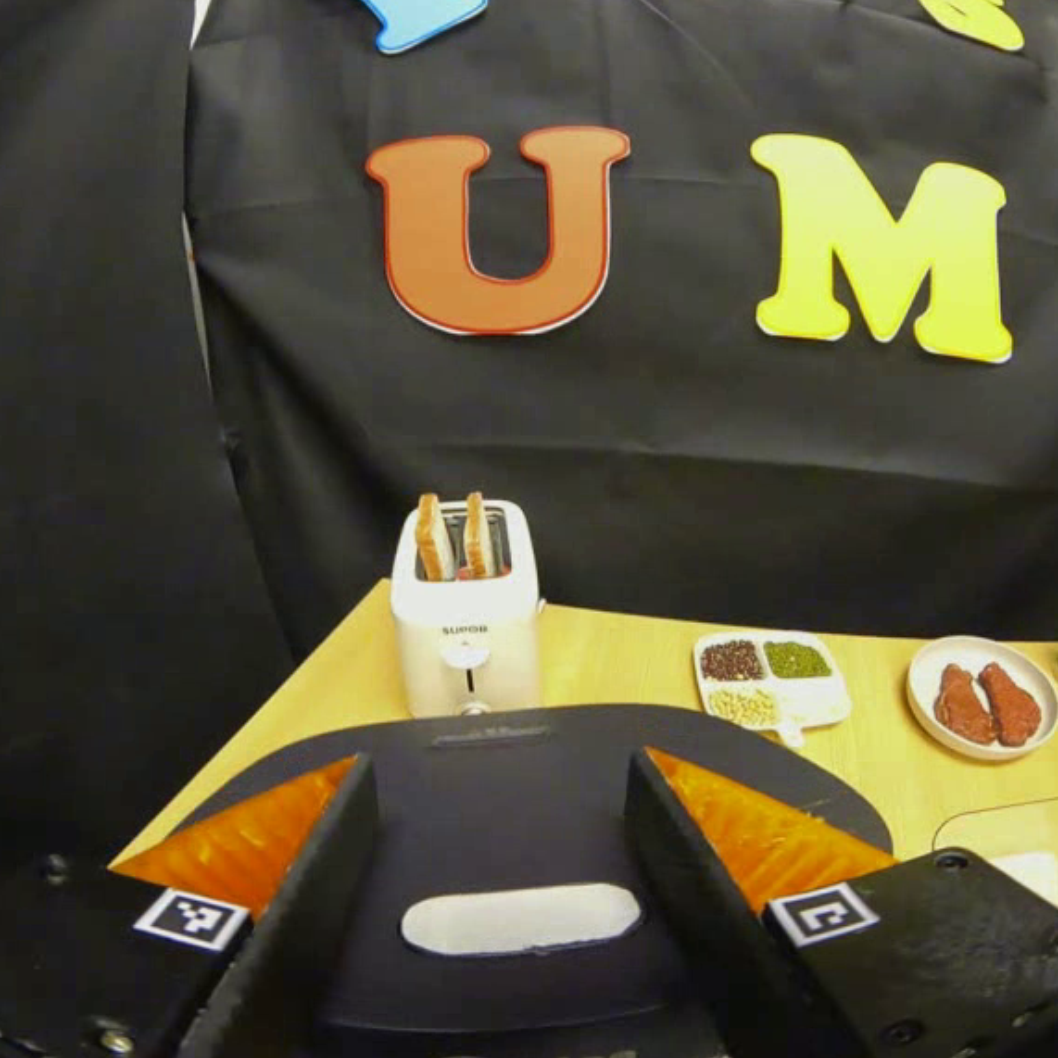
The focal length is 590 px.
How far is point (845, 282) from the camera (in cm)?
57.3
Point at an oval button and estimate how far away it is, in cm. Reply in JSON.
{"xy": [566, 914], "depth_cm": 11.1}
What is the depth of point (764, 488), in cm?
69.6
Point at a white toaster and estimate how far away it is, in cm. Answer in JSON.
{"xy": [467, 617], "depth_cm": 43.5}
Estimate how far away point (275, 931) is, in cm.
6.5
